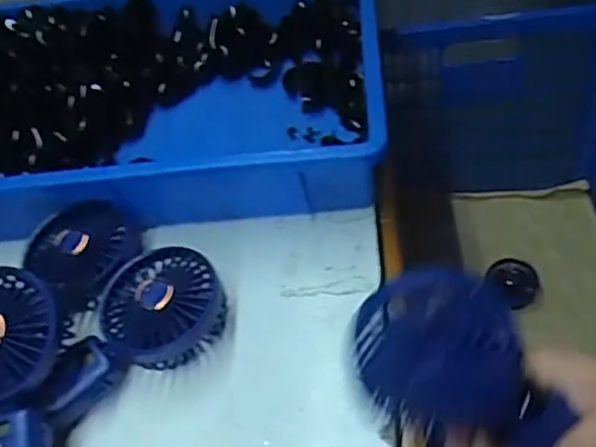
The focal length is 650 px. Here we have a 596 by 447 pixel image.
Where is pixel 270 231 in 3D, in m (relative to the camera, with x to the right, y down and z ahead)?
(-0.022, 0.007, 0.547)

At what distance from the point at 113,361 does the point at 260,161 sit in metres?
0.179

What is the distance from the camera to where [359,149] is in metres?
0.486

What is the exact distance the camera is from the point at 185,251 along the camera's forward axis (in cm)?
50.6

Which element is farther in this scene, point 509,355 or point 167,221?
point 167,221

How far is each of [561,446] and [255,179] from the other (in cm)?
29.2

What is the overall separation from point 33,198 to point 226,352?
20.8 centimetres

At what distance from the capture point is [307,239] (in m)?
0.539

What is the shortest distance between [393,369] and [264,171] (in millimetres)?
231

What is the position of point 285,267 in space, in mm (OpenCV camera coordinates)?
(-9, 35, 519)

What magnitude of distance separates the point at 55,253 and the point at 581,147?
1.161 m

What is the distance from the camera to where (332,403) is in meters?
0.445

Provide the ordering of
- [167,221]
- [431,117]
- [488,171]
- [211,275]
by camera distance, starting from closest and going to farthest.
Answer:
1. [211,275]
2. [167,221]
3. [431,117]
4. [488,171]

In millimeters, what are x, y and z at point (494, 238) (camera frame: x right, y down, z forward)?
(440, 34, 1435)

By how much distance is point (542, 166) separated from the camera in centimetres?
136.1

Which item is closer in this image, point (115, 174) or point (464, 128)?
point (115, 174)

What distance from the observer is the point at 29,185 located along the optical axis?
531 millimetres

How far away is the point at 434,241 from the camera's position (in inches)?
56.27

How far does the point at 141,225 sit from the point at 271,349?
0.572 feet

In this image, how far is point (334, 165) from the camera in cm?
49.9

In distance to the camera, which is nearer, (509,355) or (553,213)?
(509,355)

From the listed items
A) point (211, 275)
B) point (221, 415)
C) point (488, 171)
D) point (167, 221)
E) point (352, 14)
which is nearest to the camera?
point (221, 415)

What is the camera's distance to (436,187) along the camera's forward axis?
1297 millimetres
